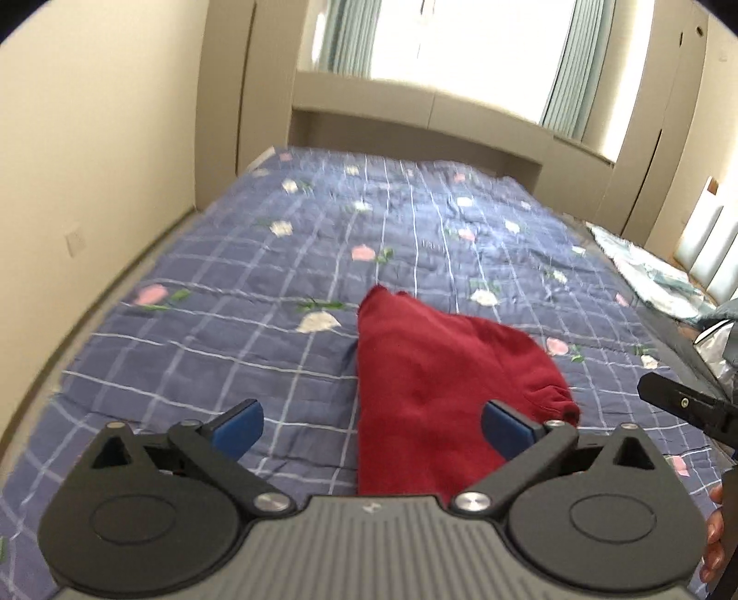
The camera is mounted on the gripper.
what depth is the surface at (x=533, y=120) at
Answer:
186.1 cm
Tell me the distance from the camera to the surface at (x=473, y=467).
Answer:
26.4 cm
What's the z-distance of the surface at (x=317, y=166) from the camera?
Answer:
100.1 cm
